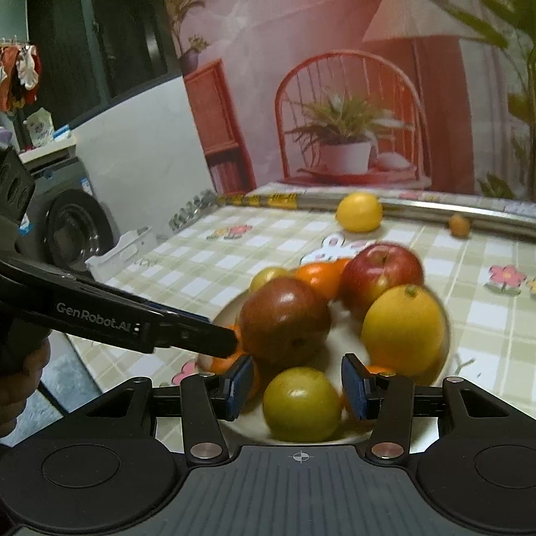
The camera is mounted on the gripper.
**Question:** will need to grip the lemon near (x=358, y=211), how wide is it
**Answer:** 2.4 inches

**Question:** What's the distance to the lemon near (x=358, y=211) from the camera position?
**Answer:** 15.1 inches

**Question:** Tell me the distance from the camera to the printed bunny near (x=333, y=248).
**Answer:** 15.3 inches

**Question:** what is distance of the yellow-green fruit near (x=301, y=403) to the camera
**Answer:** 5.8 inches

